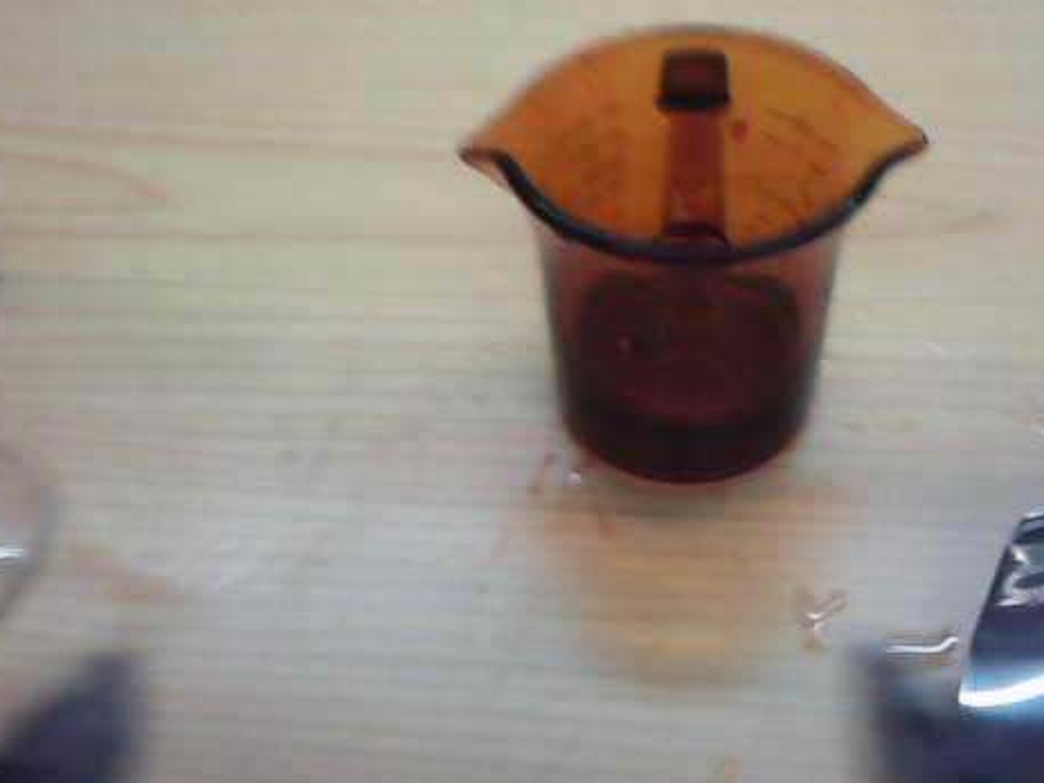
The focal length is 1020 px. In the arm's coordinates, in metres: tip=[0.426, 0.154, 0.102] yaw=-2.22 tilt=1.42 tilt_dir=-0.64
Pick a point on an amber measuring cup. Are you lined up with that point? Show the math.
Amber measuring cup: pixel (691, 271)
Spot straight below the gripper: below the image
Gap right in the image ≈ 0.021 m
Gap up in the image ≈ 0.063 m
Image right, in the arm's axes = (cos(yaw), sin(yaw)) = (cos(-2.22), sin(-2.22)) = (-0.605, -0.797)
Image up, in the arm's axes = (-sin(yaw), cos(yaw)) = (0.797, -0.605)
Move = gap right × image right + gap up × image up = 0.021 × (-0.605, -0.797) + 0.063 × (0.797, -0.605) = (0.038, -0.055) m
Target = tip + move = (0.426, 0.154) + (0.038, -0.055) = (0.464, 0.099) m
Distance to move = √(0.038² + (-0.055)²) = 0.067 m
Lined up (within 0.02 m)? 0.067 ≥ 0.02, so no
